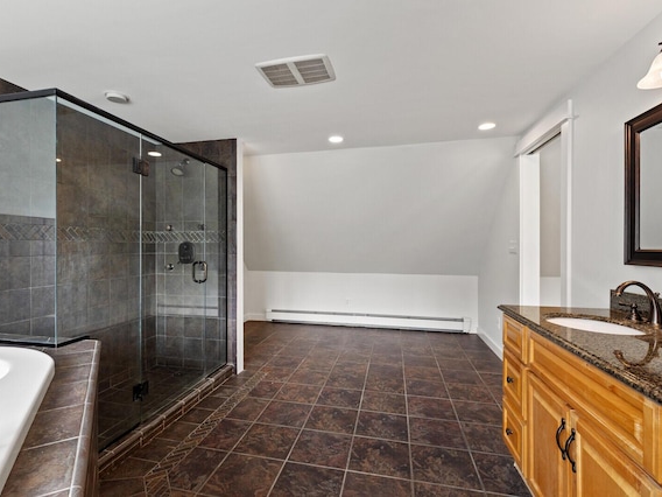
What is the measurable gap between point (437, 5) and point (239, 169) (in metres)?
2.26

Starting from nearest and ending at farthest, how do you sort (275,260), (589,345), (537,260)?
1. (589,345)
2. (537,260)
3. (275,260)

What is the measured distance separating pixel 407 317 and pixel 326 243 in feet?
5.24

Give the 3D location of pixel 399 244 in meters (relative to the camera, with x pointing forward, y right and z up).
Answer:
(4.49, 0.90, 0.06)

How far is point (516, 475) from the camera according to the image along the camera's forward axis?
1.86 metres

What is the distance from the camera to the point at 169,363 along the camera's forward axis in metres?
3.06

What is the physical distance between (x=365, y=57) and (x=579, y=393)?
1845 millimetres

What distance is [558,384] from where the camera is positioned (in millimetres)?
1362

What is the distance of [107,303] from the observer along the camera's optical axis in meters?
2.89

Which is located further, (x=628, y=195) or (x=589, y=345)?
(x=628, y=195)

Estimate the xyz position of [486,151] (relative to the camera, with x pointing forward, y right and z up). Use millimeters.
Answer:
(3413, 1560, 981)

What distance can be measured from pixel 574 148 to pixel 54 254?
12.3ft

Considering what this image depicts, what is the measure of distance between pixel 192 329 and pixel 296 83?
8.09ft

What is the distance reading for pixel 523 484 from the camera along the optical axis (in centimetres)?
180

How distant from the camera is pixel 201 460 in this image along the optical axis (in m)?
1.92

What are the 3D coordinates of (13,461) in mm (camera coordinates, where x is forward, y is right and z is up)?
(676, -672, -449)

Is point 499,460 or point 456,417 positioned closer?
point 499,460

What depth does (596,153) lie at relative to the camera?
6.69ft

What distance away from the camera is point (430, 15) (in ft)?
5.05

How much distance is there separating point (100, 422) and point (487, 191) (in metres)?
4.04

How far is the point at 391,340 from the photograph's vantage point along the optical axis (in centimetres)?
440

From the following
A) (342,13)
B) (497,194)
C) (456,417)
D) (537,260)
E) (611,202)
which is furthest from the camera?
(497,194)

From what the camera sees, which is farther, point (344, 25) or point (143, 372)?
point (143, 372)
